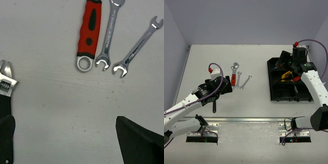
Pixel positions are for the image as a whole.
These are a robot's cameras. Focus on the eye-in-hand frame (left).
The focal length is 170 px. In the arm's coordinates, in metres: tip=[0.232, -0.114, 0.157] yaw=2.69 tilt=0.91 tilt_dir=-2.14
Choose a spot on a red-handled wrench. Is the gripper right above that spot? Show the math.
Red-handled wrench: pixel (88, 29)
Going straight down, the gripper lands at: (56, 111)
Offset right in the picture ≈ 0.058 m
Offset up in the picture ≈ 0.146 m
Picture right, in the arm's axes = (cos(yaw), sin(yaw)) = (cos(2.69), sin(2.69)) = (-0.900, 0.436)
Picture up, in the arm's axes = (-sin(yaw), cos(yaw)) = (-0.436, -0.900)
Move = offset right · picture right + offset up · picture up = 0.058 · (-0.900, 0.436) + 0.146 · (-0.436, -0.900) = (-0.116, -0.106) m
Target = tip + move = (0.232, -0.114) + (-0.116, -0.106) = (0.116, -0.220) m
Length of the move = √((-0.116)² + (-0.106)²) = 0.157 m
Lined up (within 0.02 m)? 0.157 ≥ 0.02, so no
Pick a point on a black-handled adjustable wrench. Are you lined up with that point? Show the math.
Black-handled adjustable wrench: pixel (3, 83)
Going straight down, the gripper lands at: (56, 111)
Offset right in the picture ≈ -0.089 m
Offset up in the picture ≈ 0.049 m
Picture right, in the arm's axes = (cos(yaw), sin(yaw)) = (cos(2.69), sin(2.69)) = (-0.900, 0.436)
Picture up, in the arm's axes = (-sin(yaw), cos(yaw)) = (-0.436, -0.900)
Move = offset right · picture right + offset up · picture up = -0.089 · (-0.900, 0.436) + 0.049 · (-0.436, -0.900) = (0.059, -0.083) m
Target = tip + move = (0.232, -0.114) + (0.059, -0.083) = (0.291, -0.197) m
Length of the move = √(0.059² + (-0.083)²) = 0.102 m
Lined up (within 0.02 m)? 0.102 ≥ 0.02, so no
